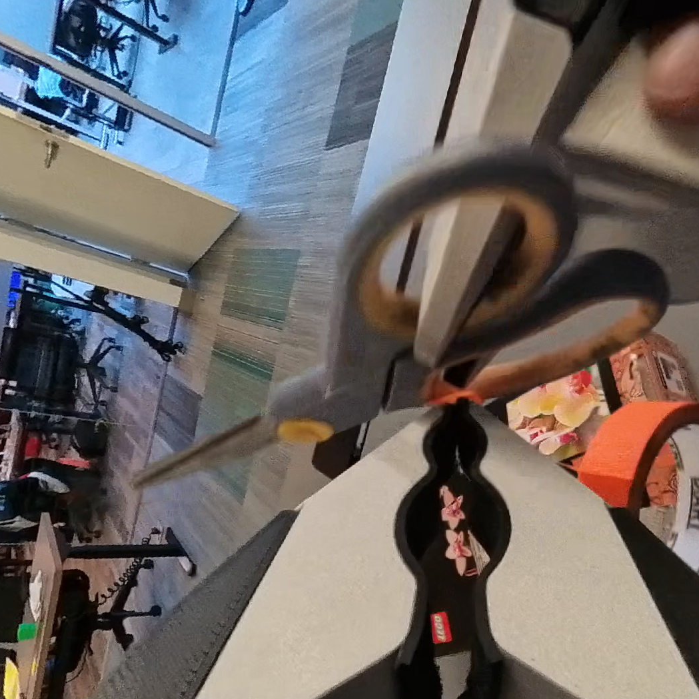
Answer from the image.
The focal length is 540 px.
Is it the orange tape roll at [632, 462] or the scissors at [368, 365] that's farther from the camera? The orange tape roll.
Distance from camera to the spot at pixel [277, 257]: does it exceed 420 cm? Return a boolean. False
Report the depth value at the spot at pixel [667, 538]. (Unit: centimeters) 30.2 cm.
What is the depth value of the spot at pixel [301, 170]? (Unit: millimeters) 3005 mm.
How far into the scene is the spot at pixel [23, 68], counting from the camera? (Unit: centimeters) 630.1 cm.
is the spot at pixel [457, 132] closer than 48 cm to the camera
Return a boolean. False
